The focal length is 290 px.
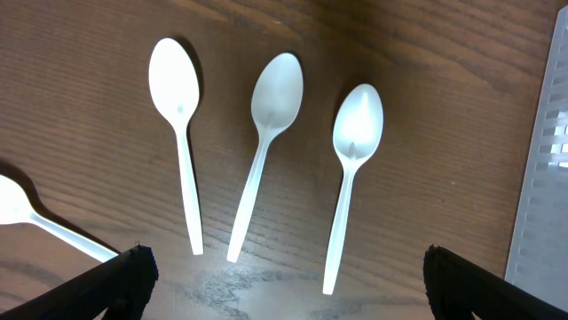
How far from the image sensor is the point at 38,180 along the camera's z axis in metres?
0.23

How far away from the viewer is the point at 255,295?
234 mm

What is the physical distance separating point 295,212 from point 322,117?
0.08 m

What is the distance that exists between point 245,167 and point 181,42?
0.371 feet

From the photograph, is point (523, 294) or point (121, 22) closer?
point (523, 294)

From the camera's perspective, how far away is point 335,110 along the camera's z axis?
0.23m

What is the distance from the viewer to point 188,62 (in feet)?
0.72

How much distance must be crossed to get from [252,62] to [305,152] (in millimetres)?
84

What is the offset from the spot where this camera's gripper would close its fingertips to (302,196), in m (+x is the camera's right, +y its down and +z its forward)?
(0.014, -0.004, 0.139)

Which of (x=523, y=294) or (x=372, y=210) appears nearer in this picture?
(x=523, y=294)

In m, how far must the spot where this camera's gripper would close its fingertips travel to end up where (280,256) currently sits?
0.15

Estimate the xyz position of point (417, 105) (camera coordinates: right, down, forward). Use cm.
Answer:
(10.7, -4.5, 23.5)

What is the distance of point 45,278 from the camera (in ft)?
0.76

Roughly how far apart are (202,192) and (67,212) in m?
0.11

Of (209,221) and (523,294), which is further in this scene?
(209,221)

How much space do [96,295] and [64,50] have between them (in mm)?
241

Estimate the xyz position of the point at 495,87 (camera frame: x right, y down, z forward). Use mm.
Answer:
(173, -60, 236)

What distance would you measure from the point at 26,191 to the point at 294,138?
220 millimetres

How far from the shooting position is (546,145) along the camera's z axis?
0.733ft

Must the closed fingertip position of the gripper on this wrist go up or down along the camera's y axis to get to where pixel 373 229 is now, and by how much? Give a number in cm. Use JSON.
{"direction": "down", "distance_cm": 2.3}

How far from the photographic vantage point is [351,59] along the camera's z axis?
0.23 meters

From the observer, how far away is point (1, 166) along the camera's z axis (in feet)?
0.75

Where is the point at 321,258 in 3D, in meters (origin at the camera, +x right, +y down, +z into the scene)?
(0.029, 0.079, 0.235)

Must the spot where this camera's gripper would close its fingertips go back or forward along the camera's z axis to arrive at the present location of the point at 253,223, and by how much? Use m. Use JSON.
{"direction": "forward", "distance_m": 0.138}

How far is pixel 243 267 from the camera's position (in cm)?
23.4
